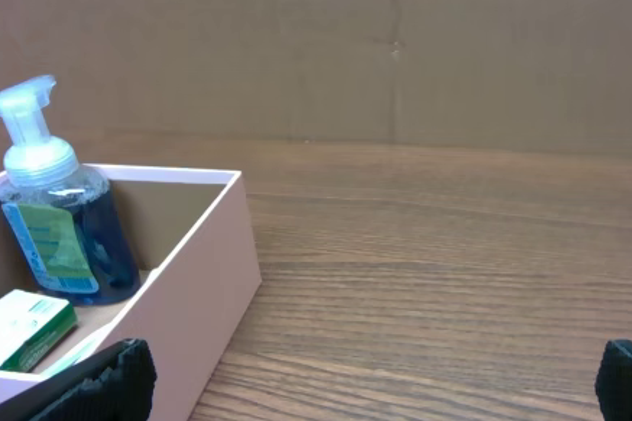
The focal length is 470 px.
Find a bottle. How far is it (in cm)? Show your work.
Location: (52, 191)
Opposite edges: (4, 92), (107, 302)
Apparent span = sqrt((107 - 4)^2 + (302 - 92)^2) = 234 px
Actual span: about 16.8 cm
Distance = focal length * actual span / apparent span = 470 * 16.8 / 234 = 33.7 cm
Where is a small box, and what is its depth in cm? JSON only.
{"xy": [188, 198], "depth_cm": 36.0}
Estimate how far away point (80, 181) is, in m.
0.336
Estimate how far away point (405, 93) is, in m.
0.598
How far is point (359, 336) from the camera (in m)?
0.339
